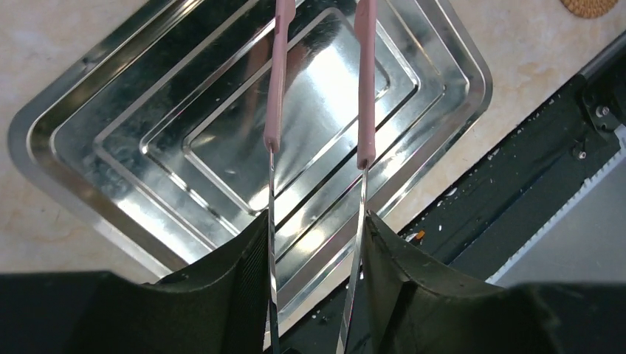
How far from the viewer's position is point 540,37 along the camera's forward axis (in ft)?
1.11

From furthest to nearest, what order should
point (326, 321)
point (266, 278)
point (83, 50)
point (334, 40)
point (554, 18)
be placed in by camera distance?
point (554, 18) → point (326, 321) → point (334, 40) → point (83, 50) → point (266, 278)

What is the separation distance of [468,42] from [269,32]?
192 millimetres

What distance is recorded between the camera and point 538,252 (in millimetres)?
376

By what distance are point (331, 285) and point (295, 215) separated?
0.08 m

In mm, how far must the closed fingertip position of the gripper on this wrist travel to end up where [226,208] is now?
146

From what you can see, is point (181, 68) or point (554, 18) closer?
point (181, 68)

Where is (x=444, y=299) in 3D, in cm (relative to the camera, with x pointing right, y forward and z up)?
(2.2, 5.5, -2.1)

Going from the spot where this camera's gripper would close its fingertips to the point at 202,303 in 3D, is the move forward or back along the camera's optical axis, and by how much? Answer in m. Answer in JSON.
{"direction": "back", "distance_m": 0.095}

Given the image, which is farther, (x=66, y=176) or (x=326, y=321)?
(x=326, y=321)

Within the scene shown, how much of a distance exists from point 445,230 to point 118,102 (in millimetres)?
324

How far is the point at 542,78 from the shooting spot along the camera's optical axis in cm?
34.7

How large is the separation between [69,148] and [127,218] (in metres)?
0.07

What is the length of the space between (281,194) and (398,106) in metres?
0.14

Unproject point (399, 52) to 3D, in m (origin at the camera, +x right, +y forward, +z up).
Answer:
(0.075, 0.296, 0.116)

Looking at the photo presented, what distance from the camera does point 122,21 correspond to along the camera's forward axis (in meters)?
0.23

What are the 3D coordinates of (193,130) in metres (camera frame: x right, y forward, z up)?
(-0.101, 0.256, 0.038)

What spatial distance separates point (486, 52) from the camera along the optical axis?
32.2cm

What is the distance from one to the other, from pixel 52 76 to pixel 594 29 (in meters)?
0.53

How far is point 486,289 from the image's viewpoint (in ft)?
0.20

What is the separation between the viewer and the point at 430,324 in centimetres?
6.1

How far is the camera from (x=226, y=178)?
0.883 ft

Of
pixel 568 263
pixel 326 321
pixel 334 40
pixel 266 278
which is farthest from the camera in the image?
pixel 568 263

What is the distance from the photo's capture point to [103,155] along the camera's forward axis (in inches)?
9.47

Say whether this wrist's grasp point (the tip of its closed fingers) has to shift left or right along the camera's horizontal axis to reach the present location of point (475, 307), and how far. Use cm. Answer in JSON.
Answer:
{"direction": "right", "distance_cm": 2.3}

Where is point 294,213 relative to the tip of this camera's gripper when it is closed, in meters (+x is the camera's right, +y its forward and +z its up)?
(-0.021, 0.141, -0.014)
